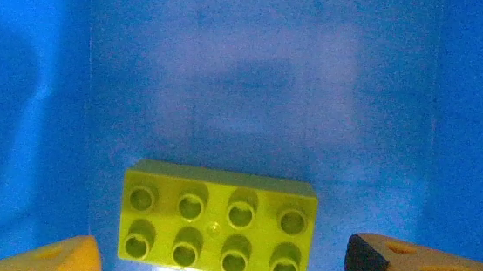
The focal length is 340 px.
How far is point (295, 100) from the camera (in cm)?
13.2
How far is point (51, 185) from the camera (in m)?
0.12
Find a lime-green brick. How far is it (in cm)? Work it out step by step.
Location: (220, 221)
Edges: (121, 208), (312, 237)
Size in pixels = √((312 - 121)² + (237 - 208)²) = 193 px
Real size ≈ 6.6 cm
Depth = focal length × real size / size in pixels = 340 × 6.6 / 193 = 11.6 cm
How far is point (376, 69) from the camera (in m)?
0.13
